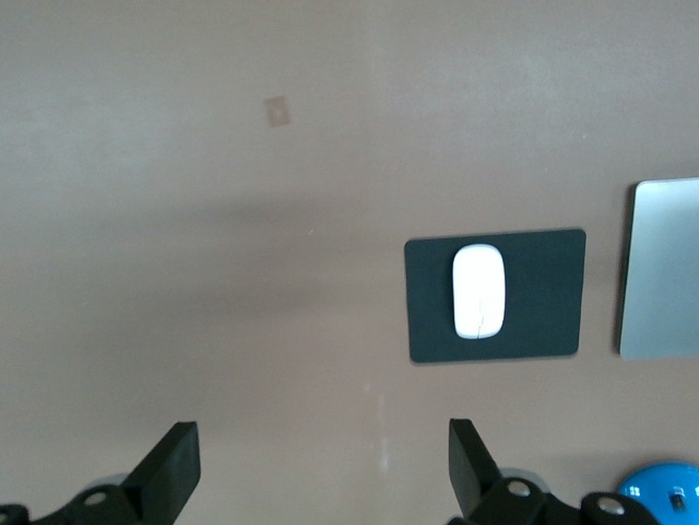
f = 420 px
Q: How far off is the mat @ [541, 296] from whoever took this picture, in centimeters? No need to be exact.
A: roughly 50 cm
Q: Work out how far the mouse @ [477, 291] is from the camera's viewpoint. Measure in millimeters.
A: roughly 483 mm
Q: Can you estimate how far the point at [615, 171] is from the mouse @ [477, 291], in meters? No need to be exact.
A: roughly 0.20 m
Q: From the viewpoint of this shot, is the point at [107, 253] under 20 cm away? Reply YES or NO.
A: NO
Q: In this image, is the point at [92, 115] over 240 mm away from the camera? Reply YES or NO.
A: YES
